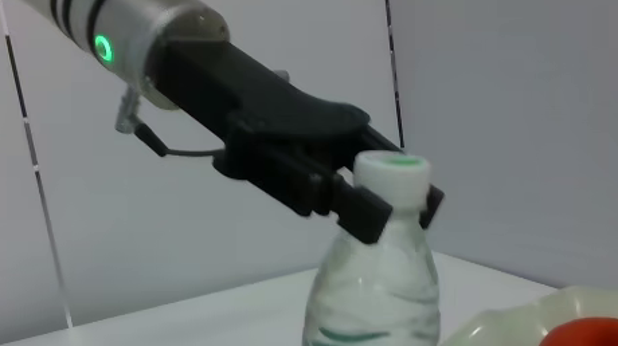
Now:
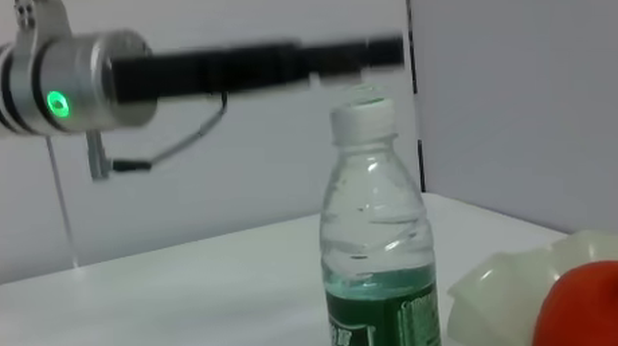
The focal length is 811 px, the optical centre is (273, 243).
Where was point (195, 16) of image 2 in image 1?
hidden
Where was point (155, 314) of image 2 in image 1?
out of view
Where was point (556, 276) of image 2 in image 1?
[544, 332]
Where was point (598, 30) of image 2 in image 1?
[578, 92]
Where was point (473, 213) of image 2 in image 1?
[463, 269]
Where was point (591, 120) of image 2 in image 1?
[575, 178]
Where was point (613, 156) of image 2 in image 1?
[597, 213]
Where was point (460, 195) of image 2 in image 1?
[449, 250]
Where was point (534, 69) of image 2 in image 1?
[517, 129]
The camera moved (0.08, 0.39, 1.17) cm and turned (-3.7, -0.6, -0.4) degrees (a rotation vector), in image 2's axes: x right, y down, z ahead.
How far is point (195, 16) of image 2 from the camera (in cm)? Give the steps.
Same point in image 1: hidden, so can't triangulate
Depth ≈ 82.9 cm
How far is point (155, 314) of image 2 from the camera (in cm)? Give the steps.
Same point in image 1: out of view, so can't triangulate
Depth ≈ 67.0 cm
